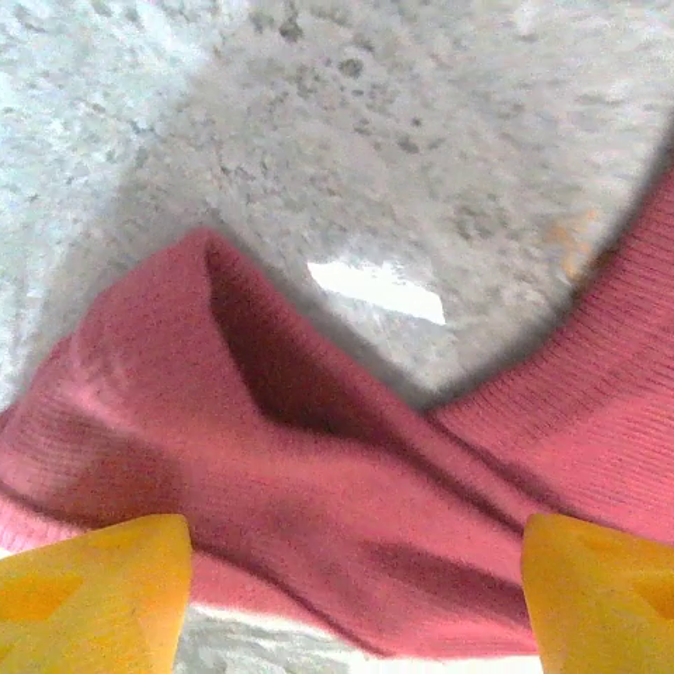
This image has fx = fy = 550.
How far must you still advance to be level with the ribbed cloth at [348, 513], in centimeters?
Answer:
1.5 centimeters.
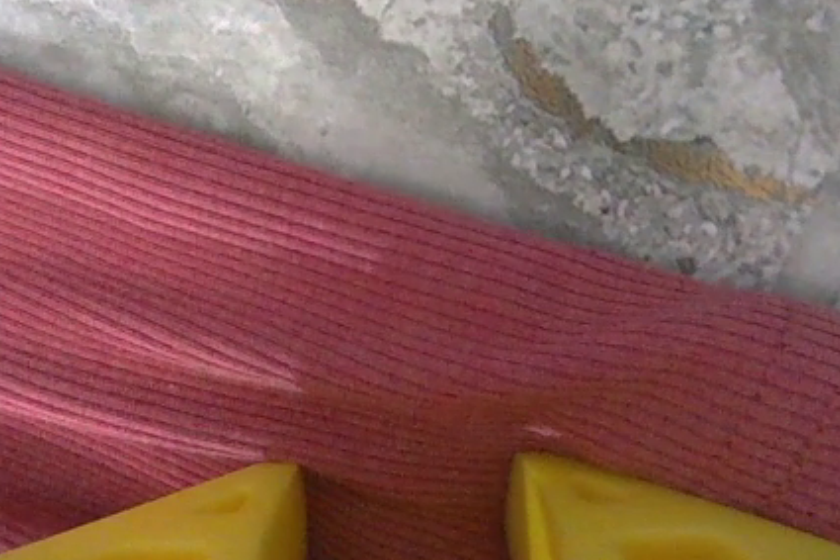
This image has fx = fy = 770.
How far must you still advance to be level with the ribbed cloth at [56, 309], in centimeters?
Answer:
1.2 centimeters.
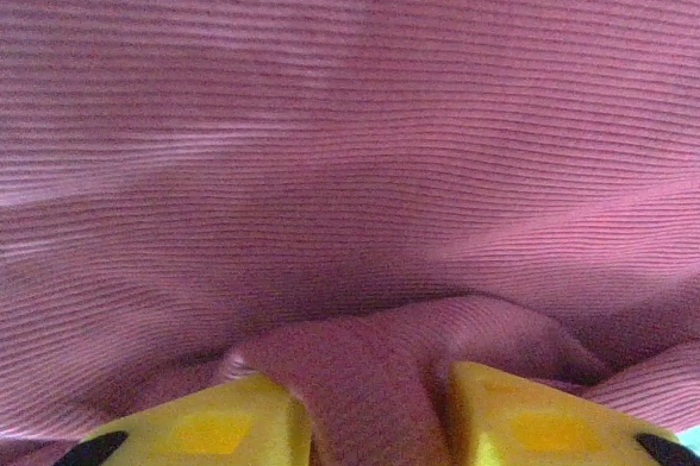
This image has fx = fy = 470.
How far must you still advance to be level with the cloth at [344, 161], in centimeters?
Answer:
1.0 centimeters.
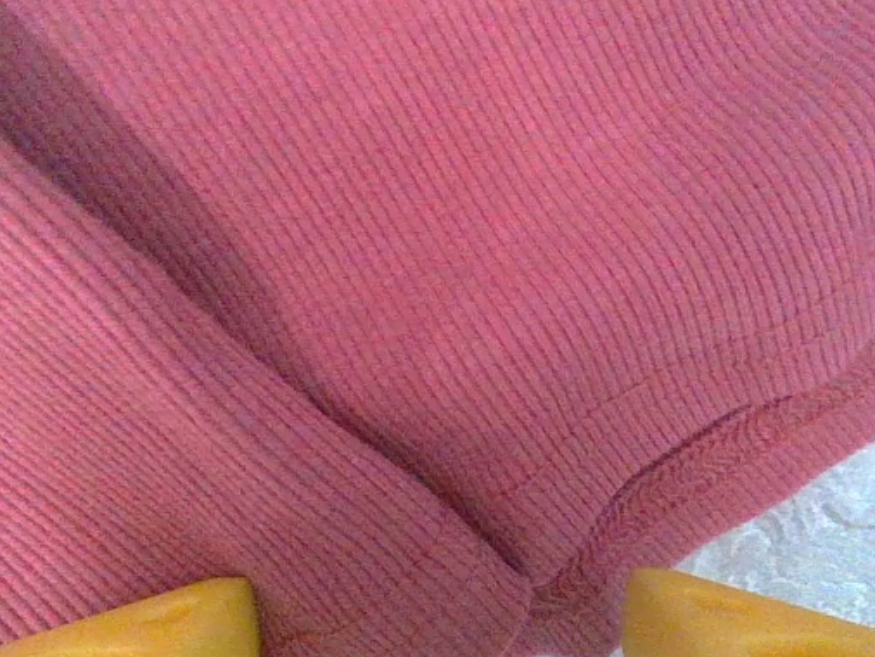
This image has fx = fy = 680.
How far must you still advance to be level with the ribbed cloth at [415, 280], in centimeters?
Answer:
1.4 centimeters.
